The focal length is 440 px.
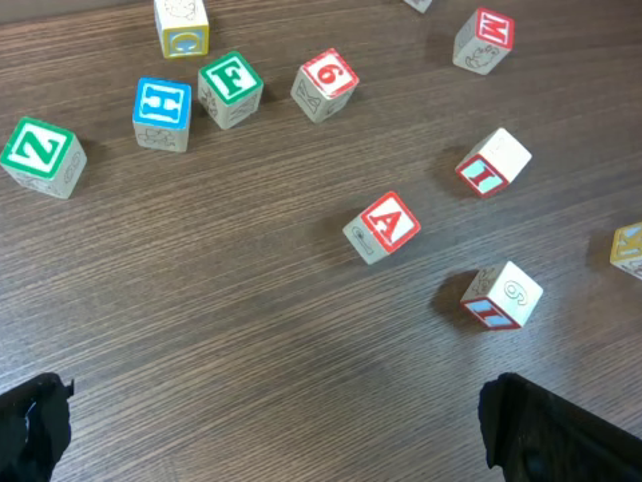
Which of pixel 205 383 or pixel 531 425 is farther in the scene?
pixel 205 383

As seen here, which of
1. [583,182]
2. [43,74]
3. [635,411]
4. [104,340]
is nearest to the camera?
[104,340]

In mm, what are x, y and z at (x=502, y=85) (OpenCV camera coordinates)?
(142, -123, 355)

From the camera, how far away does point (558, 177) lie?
0.345 metres

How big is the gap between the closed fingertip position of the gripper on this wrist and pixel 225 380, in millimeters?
158

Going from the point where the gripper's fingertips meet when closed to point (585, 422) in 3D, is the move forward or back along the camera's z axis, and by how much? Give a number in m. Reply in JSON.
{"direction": "back", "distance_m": 0.021}

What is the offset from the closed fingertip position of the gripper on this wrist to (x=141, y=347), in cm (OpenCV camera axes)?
(-9.0, 2.5, 13.7)

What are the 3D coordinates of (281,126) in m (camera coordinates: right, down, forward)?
(-0.027, -0.077, 0.291)

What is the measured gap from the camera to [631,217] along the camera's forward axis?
35.5 centimetres

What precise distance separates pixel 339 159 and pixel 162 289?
14.3cm

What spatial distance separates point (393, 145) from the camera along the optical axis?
312 millimetres

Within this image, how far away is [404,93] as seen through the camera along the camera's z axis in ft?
1.072

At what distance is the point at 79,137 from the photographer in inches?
9.88

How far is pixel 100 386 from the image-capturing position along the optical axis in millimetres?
221

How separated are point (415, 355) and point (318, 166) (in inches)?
5.33

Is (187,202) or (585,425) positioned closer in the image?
(585,425)

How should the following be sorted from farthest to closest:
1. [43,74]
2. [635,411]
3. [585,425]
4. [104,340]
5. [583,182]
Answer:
[583,182], [635,411], [43,74], [104,340], [585,425]

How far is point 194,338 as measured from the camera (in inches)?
9.48

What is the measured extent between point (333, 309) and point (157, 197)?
0.127 meters

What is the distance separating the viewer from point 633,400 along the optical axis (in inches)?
12.24

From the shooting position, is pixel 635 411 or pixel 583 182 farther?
pixel 583 182

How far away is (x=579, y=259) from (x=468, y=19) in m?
0.208

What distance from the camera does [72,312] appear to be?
0.742 feet

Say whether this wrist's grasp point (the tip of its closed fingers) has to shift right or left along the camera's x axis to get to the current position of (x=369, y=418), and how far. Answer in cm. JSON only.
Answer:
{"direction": "right", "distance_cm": 3.7}

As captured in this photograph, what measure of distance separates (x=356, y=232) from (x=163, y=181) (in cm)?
12.2

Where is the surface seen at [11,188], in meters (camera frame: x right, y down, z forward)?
(-0.177, -0.030, 0.232)

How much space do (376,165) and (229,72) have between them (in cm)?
11.5
